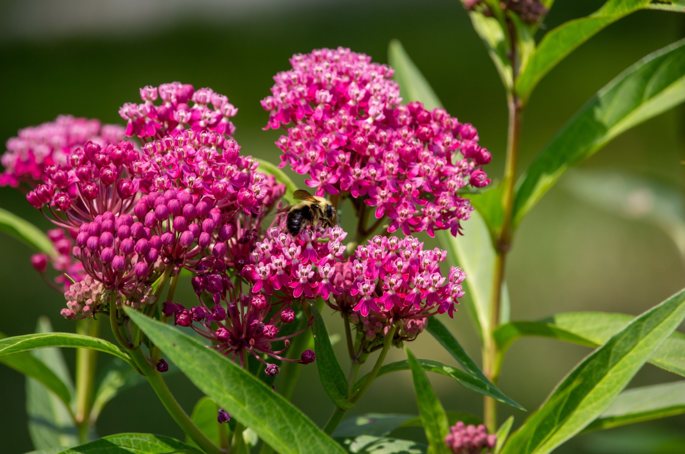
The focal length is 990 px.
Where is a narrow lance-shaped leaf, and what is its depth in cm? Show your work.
Position in the image: (476, 227)
Edges: (391, 46), (501, 320)
Size in pixels = √((501 − 391)² + (320 − 46)²) = 295 px
Real size ≈ 9.7 cm
Distance = focal length × real size ÷ size in pixels = 990 × 9.7 ÷ 295 = 32.6 cm
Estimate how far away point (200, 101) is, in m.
0.26
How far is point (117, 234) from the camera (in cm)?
23.3
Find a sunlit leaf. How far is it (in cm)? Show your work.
Position in the image: (48, 403)
Edges: (43, 317), (52, 447)
Size in pixels = √((52 − 43)² + (447 − 317)²) = 130 px
Real size ≈ 4.3 cm
Distance = focal length × real size ÷ size in pixels = 990 × 4.3 ÷ 130 = 32.7 cm
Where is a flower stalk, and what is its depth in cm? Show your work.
Position in the image: (85, 378)
Edges: (82, 441), (89, 319)
Size in pixels = √((89 − 82)² + (441 − 319)²) = 122 px
Real size ≈ 3.9 cm
Distance = focal length × real size ÷ size in pixels = 990 × 3.9 ÷ 122 = 31.6 cm
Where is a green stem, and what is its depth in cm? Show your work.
Position in the image: (502, 260)
Edges: (488, 430), (516, 95)
Size in pixels = √((516 − 488)² + (430 − 95)²) = 336 px
Real size ≈ 10.1 cm
Distance = focal length × real size ÷ size in pixels = 990 × 10.1 ÷ 336 = 29.8 cm
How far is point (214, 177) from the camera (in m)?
0.24
